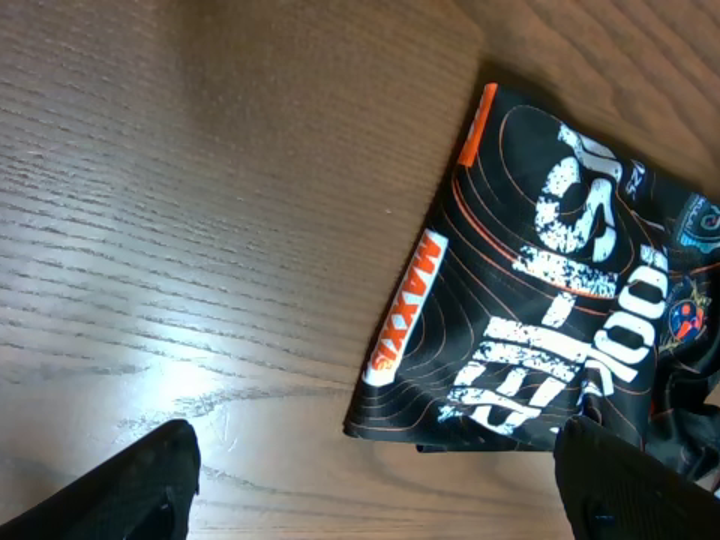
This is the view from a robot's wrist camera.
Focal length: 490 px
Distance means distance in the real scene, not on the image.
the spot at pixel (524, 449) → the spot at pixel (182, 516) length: 25.3 cm
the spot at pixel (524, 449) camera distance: 29.4 cm
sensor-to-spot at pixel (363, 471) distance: 28.9 cm
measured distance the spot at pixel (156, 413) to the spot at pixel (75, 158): 12.0 cm
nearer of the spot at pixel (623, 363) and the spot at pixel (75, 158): the spot at pixel (75, 158)
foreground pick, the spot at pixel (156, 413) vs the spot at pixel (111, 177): the spot at pixel (111, 177)
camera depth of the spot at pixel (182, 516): 8.9 cm
